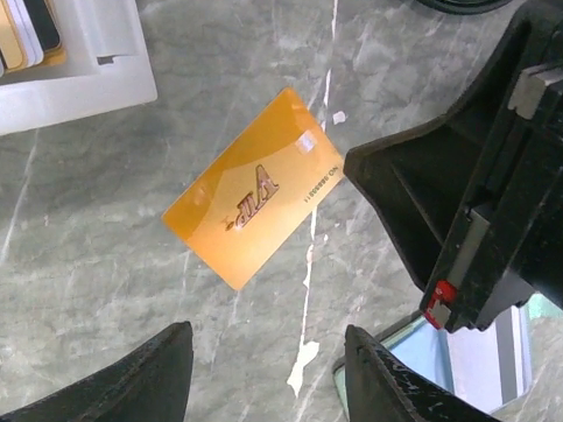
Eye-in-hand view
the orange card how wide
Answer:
5.2 centimetres
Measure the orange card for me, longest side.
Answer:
8.4 centimetres
